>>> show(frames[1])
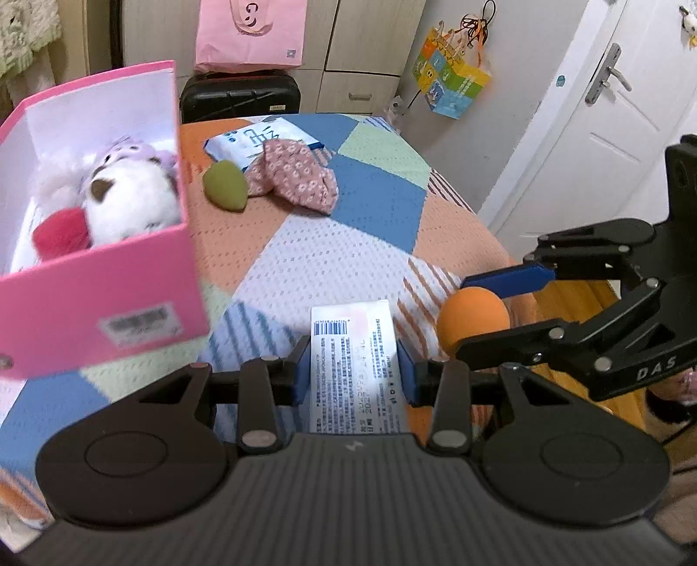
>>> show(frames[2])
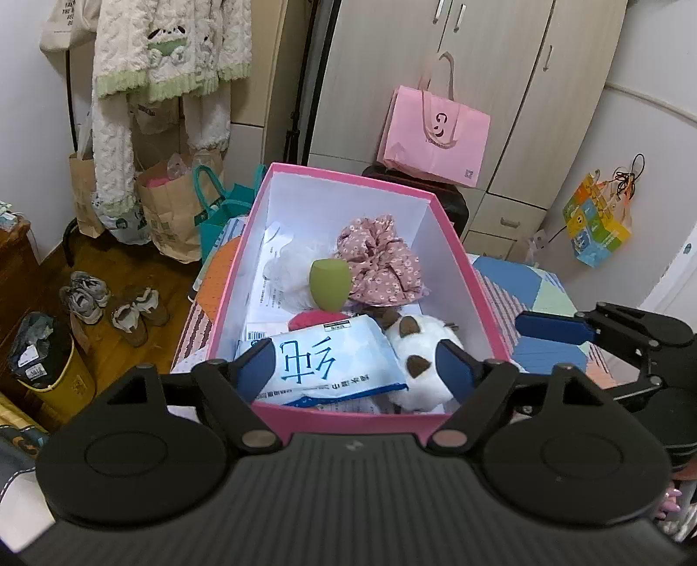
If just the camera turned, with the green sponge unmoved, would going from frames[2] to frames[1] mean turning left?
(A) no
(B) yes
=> A
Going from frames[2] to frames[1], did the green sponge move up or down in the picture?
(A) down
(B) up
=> B
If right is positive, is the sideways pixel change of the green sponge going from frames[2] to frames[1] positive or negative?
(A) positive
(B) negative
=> B
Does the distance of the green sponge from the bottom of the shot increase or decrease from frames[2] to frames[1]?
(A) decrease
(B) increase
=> B
